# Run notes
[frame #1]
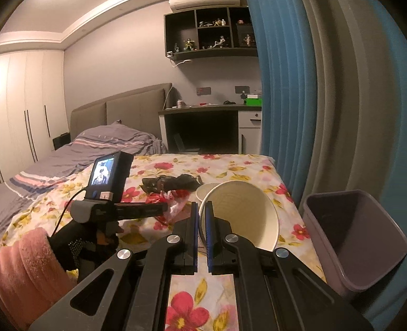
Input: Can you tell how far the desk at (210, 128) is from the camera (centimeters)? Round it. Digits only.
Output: 162
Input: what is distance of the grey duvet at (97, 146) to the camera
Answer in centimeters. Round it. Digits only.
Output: 144
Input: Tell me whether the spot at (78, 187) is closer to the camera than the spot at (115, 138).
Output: Yes
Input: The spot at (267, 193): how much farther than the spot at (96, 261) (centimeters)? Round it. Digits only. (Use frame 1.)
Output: 21
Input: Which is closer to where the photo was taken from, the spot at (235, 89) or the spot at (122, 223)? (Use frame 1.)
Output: spot at (122, 223)
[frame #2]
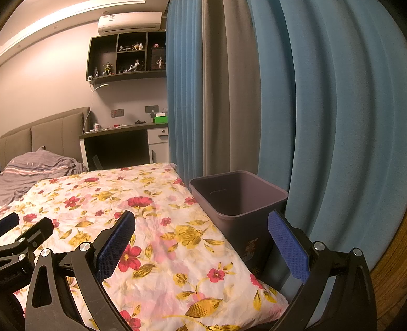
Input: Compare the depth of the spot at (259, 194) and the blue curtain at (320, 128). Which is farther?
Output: spot at (259, 194)
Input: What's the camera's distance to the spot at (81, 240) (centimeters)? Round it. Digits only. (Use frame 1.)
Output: 15
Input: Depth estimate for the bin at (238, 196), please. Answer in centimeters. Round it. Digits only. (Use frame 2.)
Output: 59
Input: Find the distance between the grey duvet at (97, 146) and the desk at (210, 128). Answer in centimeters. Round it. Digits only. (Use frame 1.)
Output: 121
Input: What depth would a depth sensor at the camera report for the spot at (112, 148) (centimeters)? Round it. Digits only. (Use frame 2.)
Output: 159
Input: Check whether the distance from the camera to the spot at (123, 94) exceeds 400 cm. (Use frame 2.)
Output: No
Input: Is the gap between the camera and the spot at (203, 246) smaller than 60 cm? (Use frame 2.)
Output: Yes
